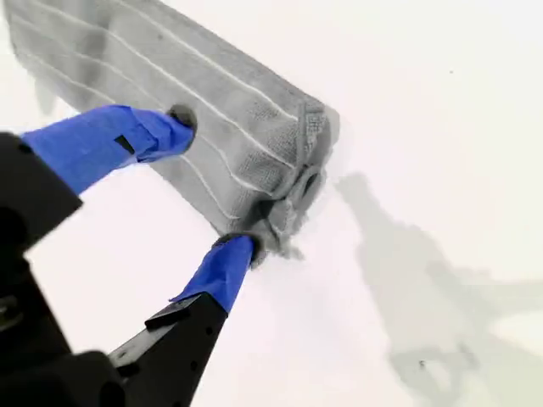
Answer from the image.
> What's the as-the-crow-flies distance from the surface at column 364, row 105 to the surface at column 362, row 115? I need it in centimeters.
0.4 centimeters
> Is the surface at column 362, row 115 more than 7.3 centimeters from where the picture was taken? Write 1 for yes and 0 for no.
1
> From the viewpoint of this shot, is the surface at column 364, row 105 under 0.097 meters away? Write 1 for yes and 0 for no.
0
